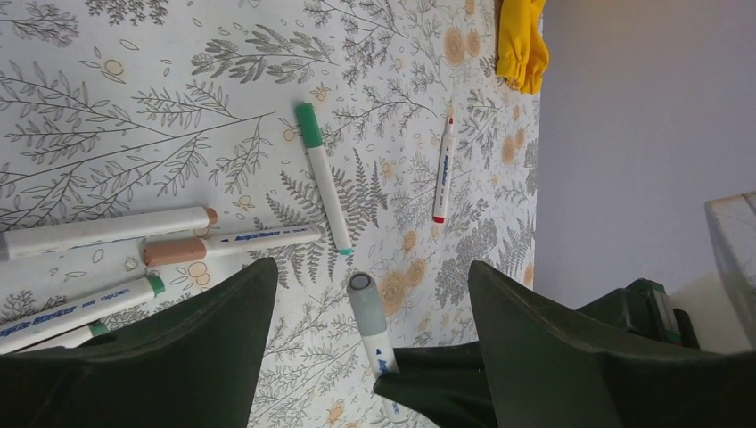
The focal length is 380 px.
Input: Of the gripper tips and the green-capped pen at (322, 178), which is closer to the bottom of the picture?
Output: The gripper tips.
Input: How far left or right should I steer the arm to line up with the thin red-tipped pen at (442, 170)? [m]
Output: Right by 0.068 m.
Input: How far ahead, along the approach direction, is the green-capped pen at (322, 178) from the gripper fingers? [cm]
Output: ~12.6 cm.
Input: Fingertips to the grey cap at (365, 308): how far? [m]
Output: ~0.023 m.
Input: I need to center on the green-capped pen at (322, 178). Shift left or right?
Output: Left.
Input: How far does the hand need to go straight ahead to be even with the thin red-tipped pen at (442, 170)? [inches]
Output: ~8.7 in.
